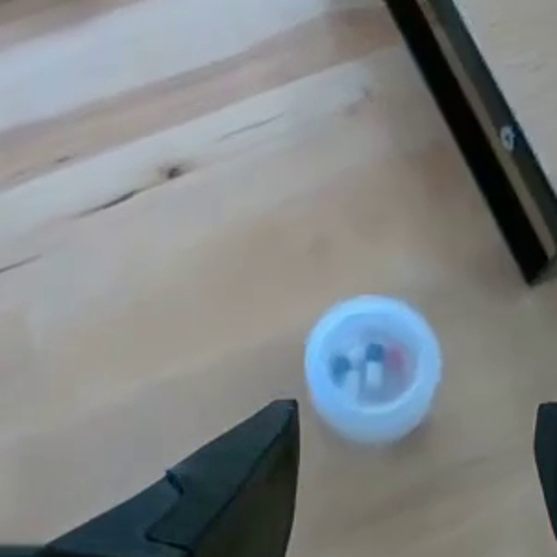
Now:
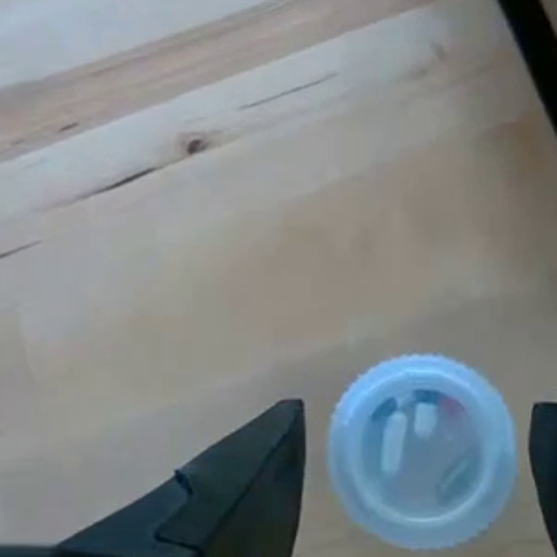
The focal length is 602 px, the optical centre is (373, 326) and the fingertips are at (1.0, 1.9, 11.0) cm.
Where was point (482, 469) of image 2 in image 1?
[418, 384]
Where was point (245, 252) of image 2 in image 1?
[219, 255]
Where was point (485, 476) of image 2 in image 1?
[421, 389]
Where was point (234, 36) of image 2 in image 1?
[202, 84]
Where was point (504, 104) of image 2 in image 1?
[419, 132]
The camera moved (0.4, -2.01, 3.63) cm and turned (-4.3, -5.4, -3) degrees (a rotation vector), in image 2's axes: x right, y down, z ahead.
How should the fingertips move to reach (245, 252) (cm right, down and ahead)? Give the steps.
Match in image 1: (219, 255)
Lens distortion: small
Without the rotation = (219, 255) rotated by (4.3, 5.4, 3) degrees = (282, 204)
Parallax in y = 204 - 252 = -48 px
Pixels from centre = 204 - 326 = -122 px
Depth = (focal length · move down - pixels from centre · move ahead) / parallax = (602 · (-2.01) - (-122) · 3.63) / (-48) = (-1210.02 - (-442.86)) / (-48) = -767.16 / (-48) = 16.0 cm
Right of the camera = (x - centre x) · depth / focal length = (245 - 373) · 16.0 / 602 = -3.4 cm
Down from the camera = (y - centre y) · depth / focal length = (252 - 326) · 16.0 / 602 = -2.0 cm
From the fingertips = (right, down, depth) - fingertips = (-3.4, -2.0, 16.0) - (1.0, 1.9, 11.0) = (-4.4, -3.9, 5.0) cm
Is that point where the fingertips would close? no
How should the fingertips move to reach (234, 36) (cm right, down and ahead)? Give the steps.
Match in image 1: (202, 84)
Lens distortion: small
Without the rotation = (202, 84) rotated by (4.3, 5.4, 3) degrees = (271, 28)
Parallax in x = 271 - 234 = 37 px
Pixels from centre = 271 - 373 = -102 px
Depth = (focal length · move right - pixels from centre · move ahead) / parallax = (602 · 0.4 - (-102) · 3.63) / 37 = (240.8 - (-370.26)) / 37 = 611.06 / 37 = 16.5 cm
Right of the camera = (x - centre x) · depth / focal length = (234 - 373) · 16.5 / 602 = -3.8 cm
Down from the camera = (y - centre y) · depth / focal length = (36 - 326) · 16.5 / 602 = -7.9 cm
From the fingertips = (right, down, depth) - fingertips = (-3.8, -7.9, 16.5) - (1.0, 1.9, 11.0) = (-4.8, -9.8, 5.5) cm
Is that point where the fingertips would close? no
